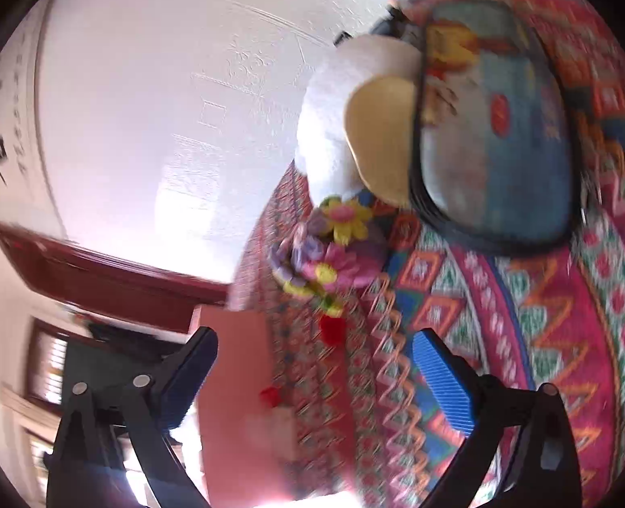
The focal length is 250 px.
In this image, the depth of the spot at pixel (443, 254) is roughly 16.6 cm.
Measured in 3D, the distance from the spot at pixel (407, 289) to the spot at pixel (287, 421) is 25.1 cm.
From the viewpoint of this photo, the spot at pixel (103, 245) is 67.0 cm away.
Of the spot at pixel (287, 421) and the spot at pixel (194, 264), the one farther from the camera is the spot at pixel (194, 264).
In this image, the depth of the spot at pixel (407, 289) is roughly 18.9 cm.
